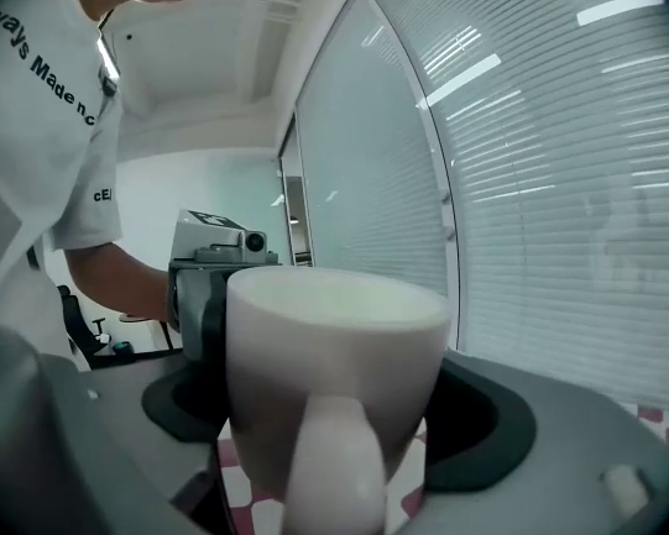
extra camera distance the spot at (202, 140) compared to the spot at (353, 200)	108 centimetres
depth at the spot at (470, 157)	36 centimetres
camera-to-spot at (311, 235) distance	154 centimetres
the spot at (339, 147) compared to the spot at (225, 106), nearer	the spot at (339, 147)
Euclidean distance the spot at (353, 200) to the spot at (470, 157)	57 centimetres
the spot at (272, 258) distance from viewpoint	18 centimetres
